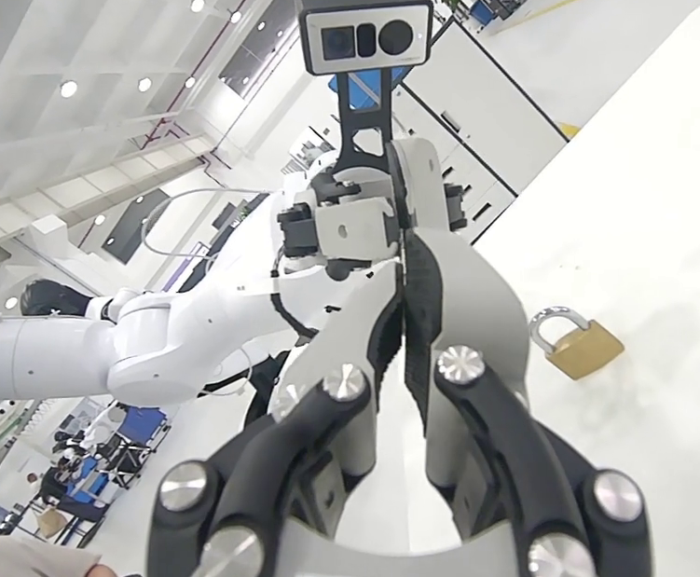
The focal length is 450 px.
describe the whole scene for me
A two-fingered gripper fills the foreground, next to a white surface with a padlock on it. Behind it are another white robot arm and gripper with a camera mounted on top. The background is a bright, high-ceilinged indoor space with ceiling lights, and people and equipment at the lower left.
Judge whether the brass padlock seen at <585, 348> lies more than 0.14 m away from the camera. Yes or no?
yes
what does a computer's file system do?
It organizes how files are stored, named and found on a drive.
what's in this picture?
A wrist-camera view of a black and grey robot gripper over a white surface, with a padlock to the right and a white robot arm in the background.
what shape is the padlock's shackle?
It's a curved U shape.
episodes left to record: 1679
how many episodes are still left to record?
1679 episodes
